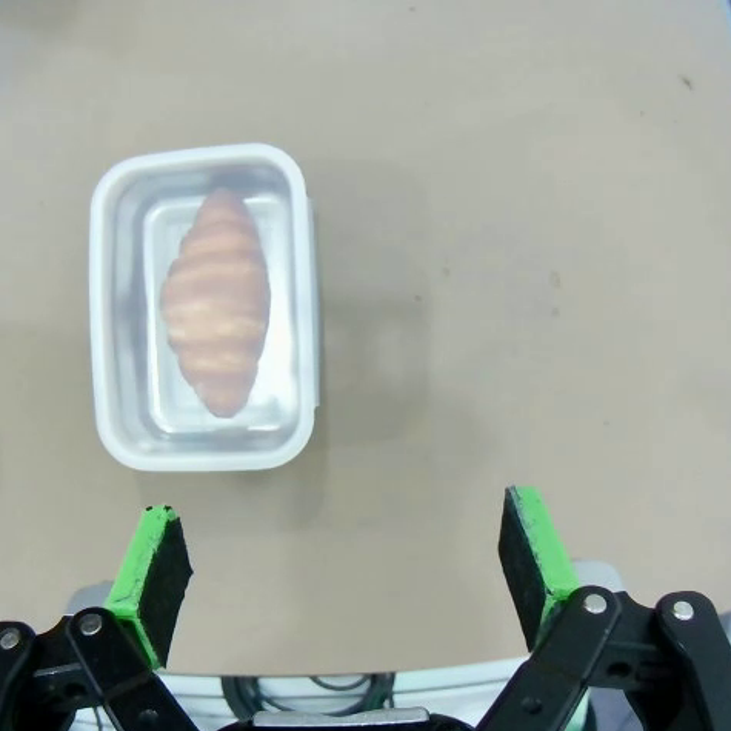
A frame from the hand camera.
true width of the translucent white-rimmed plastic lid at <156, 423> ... 15.2 cm
